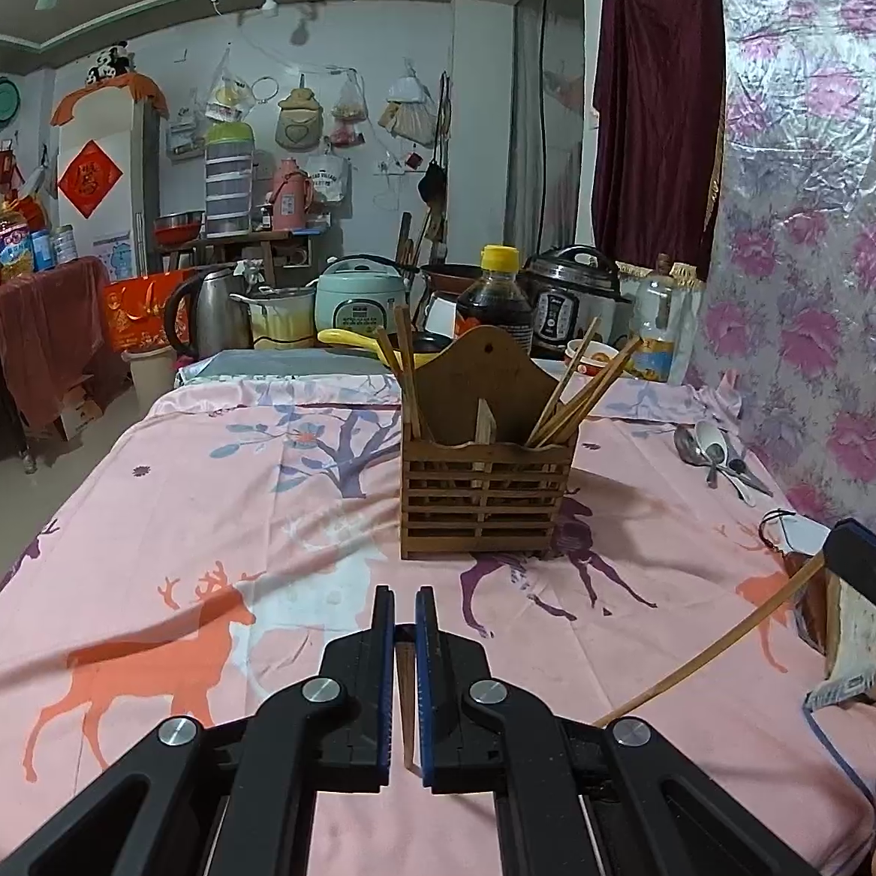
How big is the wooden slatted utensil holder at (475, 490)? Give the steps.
Real span: about 20.1 cm
Edges: (486, 551), (491, 326)
Span in the image = sqrt((491 - 486)^2 + (551 - 326)^2) = 225 px
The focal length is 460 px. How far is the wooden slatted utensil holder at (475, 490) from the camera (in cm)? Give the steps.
Distance = focal length * real span / span in the image = 460 * 20.1 / 225 = 41.1 cm
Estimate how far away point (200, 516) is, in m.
0.449
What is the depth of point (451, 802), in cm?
23.0
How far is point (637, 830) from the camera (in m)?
0.043
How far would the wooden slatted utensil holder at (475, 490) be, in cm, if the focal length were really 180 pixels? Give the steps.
Distance = focal length * real span / span in the image = 180 * 20.1 / 225 = 16.1 cm
